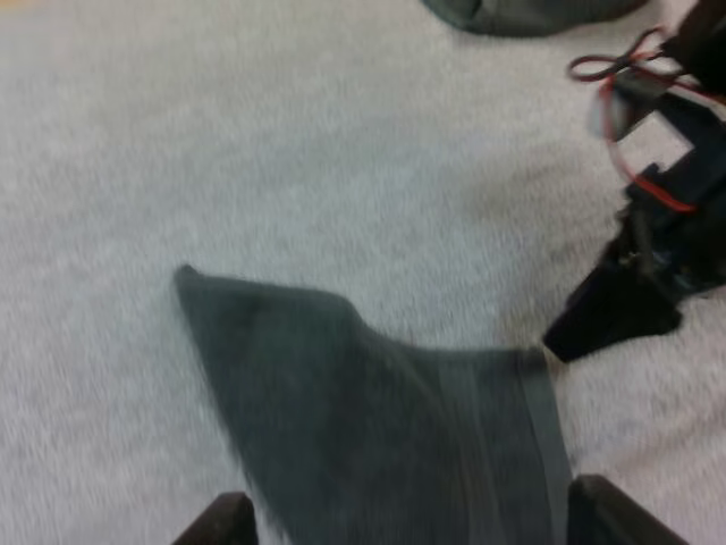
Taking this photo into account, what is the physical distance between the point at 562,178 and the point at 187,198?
0.263m

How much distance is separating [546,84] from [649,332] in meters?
0.279

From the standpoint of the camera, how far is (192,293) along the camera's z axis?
15.69 inches

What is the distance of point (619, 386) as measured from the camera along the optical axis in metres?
0.419

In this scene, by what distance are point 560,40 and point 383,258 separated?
27.7 cm

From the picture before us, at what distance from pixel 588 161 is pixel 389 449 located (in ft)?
0.902

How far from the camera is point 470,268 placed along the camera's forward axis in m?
0.449

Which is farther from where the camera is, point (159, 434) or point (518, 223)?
point (518, 223)

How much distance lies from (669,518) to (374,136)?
12.14 inches

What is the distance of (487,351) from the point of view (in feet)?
1.362

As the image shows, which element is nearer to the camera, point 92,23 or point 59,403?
point 59,403

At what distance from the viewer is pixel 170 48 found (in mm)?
513

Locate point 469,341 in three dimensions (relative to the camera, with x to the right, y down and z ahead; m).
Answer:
(0.055, 0.034, 0.420)

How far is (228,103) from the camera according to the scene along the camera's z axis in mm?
494

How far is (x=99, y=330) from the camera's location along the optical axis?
385mm

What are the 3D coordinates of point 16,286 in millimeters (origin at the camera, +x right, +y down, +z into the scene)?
(-204, 1, 393)

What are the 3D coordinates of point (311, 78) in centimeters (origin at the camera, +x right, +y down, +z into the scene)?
(-5.0, -15.4, 51.8)

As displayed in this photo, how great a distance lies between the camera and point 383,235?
1.490 feet

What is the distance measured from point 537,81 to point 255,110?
22.4 cm

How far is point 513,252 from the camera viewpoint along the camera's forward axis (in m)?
0.461

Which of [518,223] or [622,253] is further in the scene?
[518,223]
